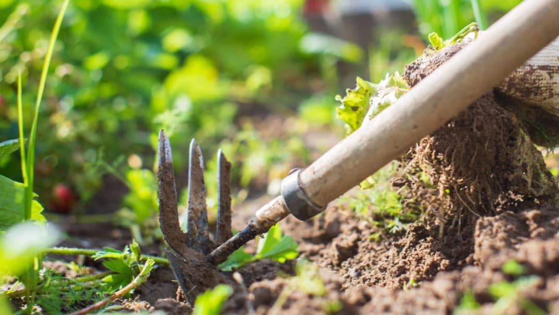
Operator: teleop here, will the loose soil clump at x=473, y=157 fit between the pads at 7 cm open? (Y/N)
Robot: N.
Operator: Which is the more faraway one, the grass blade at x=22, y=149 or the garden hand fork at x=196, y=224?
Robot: The garden hand fork.
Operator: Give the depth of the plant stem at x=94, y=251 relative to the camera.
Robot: 73.1 cm.
